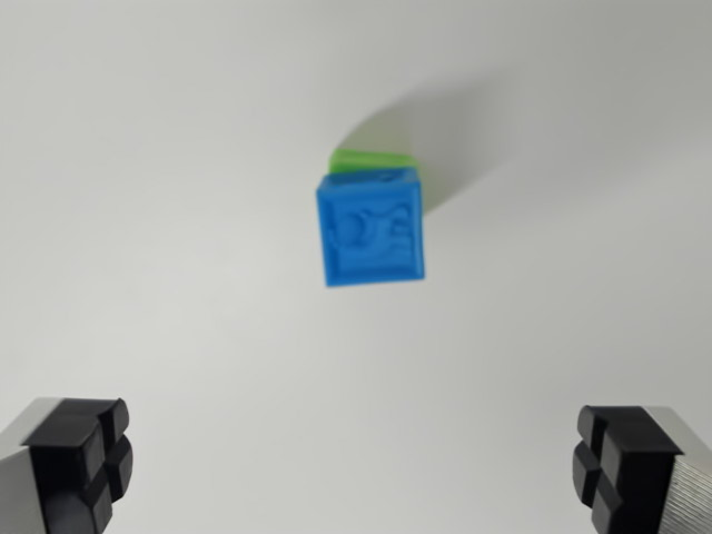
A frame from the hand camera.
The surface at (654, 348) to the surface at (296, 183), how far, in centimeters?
29.2 cm.
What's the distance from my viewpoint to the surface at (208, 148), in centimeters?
38.4 cm.
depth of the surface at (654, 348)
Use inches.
16.7 in.
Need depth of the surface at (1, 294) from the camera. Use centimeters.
41.7 cm.
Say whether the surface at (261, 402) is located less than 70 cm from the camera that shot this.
Yes.
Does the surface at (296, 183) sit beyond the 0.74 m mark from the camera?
No.
